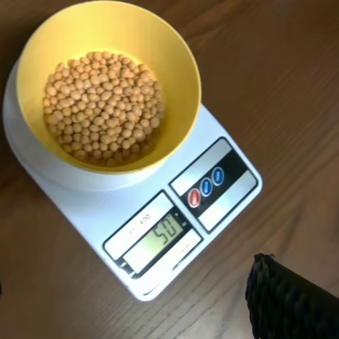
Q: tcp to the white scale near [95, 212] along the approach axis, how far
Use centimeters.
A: 13.2 centimeters from the fingertips.
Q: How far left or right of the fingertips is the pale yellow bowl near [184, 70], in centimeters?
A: Should be 4.2 centimeters right.
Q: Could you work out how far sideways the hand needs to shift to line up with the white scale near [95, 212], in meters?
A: Close to 0.022 meters left.
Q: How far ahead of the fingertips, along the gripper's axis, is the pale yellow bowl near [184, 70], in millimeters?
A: 154 millimeters along the approach axis.
